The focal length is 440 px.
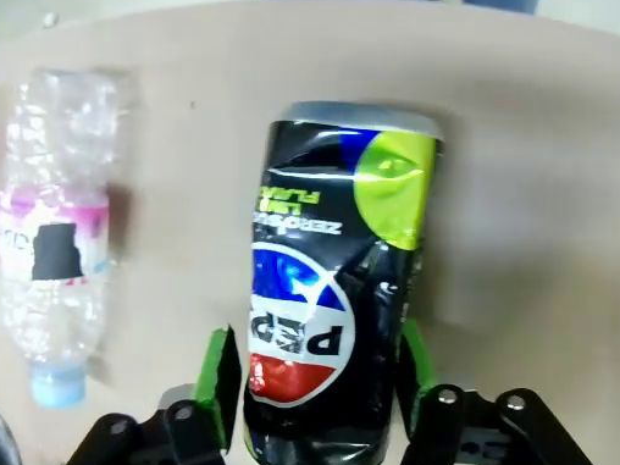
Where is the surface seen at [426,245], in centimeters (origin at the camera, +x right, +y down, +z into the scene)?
(4.0, 0.4, 14.9)

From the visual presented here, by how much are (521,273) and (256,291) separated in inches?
3.43

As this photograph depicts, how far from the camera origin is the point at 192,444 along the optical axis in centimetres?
9.3

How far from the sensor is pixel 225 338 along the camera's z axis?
0.137 metres

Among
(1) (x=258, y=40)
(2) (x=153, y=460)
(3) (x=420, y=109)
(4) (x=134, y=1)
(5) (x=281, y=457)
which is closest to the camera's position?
(2) (x=153, y=460)

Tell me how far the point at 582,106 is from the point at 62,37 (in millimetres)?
259

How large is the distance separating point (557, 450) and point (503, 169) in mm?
90

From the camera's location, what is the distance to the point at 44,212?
0.167 metres

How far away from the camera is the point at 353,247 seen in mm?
108

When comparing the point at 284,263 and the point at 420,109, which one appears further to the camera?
the point at 420,109

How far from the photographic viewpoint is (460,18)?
134mm

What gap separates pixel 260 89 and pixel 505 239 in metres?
0.106

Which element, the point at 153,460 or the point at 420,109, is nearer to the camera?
the point at 153,460

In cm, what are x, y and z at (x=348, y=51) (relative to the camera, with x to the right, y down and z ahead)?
(1.4, -6.5, 15.2)

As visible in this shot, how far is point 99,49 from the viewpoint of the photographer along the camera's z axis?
20.1cm

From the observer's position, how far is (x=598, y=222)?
4.90 inches

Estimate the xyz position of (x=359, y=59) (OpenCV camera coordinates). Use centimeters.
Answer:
(1.8, -6.2, 15.0)

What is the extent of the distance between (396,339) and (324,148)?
0.053 metres

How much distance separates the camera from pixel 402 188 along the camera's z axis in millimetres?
106

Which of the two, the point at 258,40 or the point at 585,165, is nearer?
the point at 585,165

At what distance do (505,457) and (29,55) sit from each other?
1.026ft

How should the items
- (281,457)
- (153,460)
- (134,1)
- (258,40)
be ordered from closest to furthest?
(153,460) → (281,457) → (258,40) → (134,1)

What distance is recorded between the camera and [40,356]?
7.44 inches
